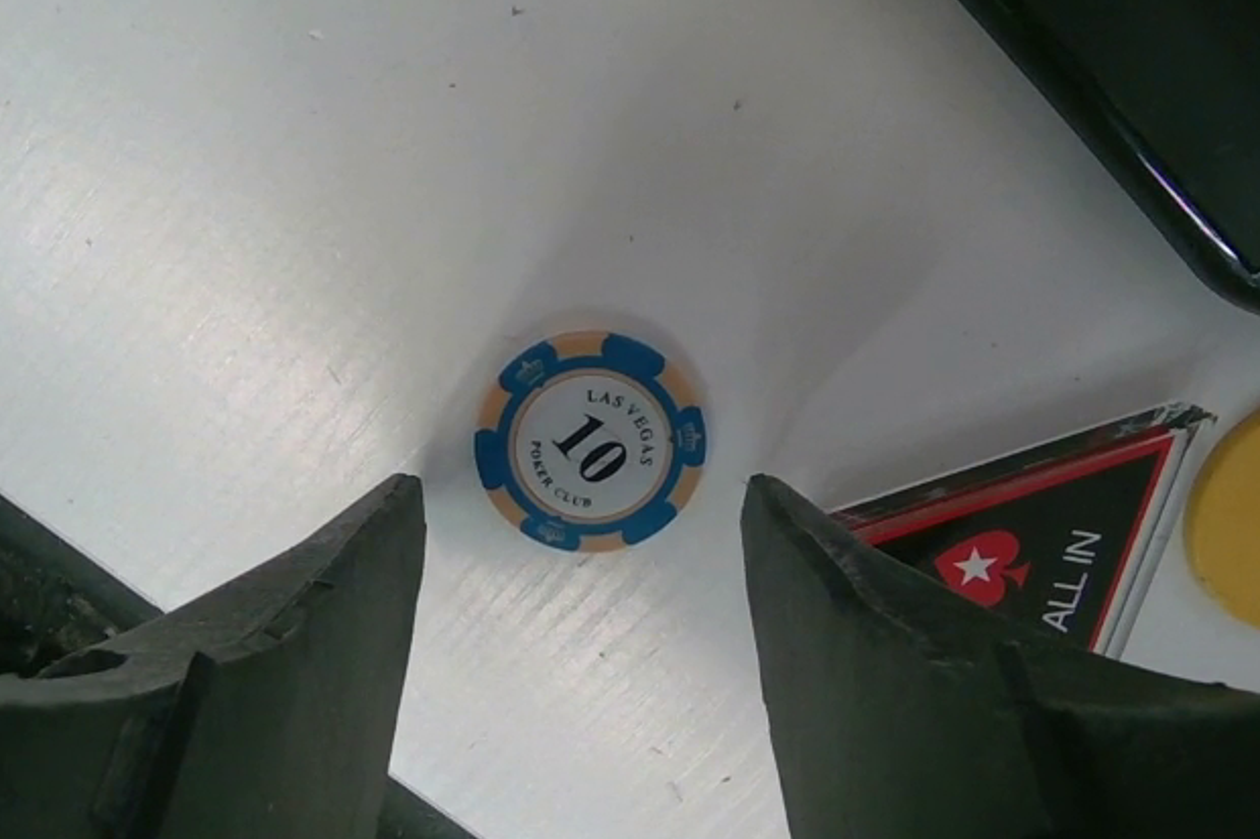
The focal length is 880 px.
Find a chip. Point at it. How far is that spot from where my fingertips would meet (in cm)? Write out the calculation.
Where the fingertips would meet: pixel (583, 490), depth: about 14.9 cm
Chip: pixel (594, 415), depth: about 15.3 cm
Forward = object depth - fingertip depth = 15.3 - 14.9 = 0.4 cm
Right of the fingertips: about 0.2 cm
Down from the fingertips: about -1.3 cm
Total distance = sqrt(forward^2 + right^2 + down^2) = sqrt(0.4^2 + 0.2^2 + (-1.3)^2) = 1.4 cm
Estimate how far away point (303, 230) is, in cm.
14.4
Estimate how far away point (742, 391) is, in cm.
15.2
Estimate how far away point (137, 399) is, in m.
0.15
